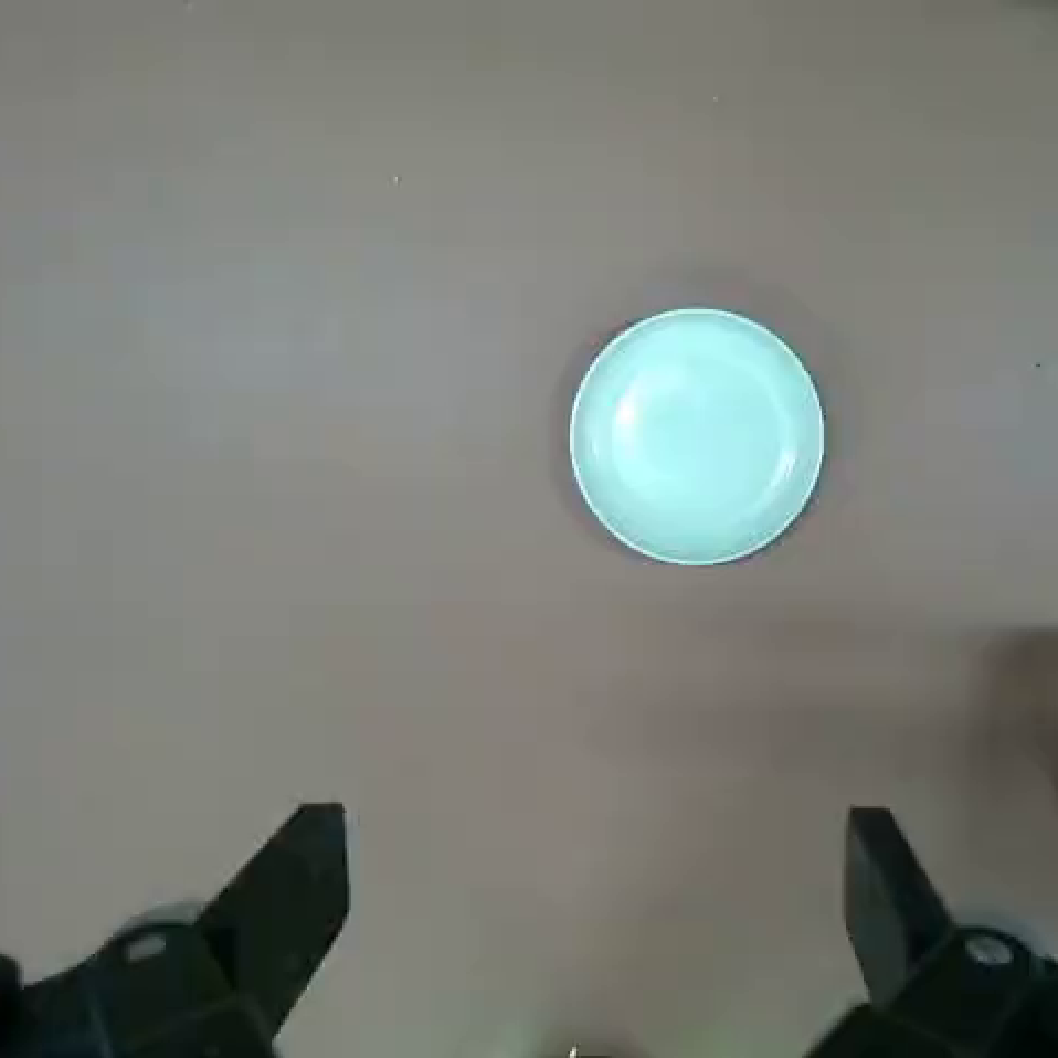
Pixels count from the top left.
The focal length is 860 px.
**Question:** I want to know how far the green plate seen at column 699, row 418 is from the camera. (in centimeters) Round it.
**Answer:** 68 centimeters

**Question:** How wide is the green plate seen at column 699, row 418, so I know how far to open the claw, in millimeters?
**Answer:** 198 millimeters

